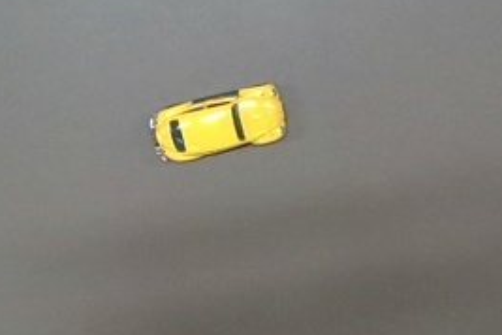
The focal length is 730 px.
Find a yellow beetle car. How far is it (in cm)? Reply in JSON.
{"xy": [224, 121], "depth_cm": 58.0}
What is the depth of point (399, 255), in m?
0.638
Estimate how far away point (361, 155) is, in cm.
61.8
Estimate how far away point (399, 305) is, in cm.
64.9
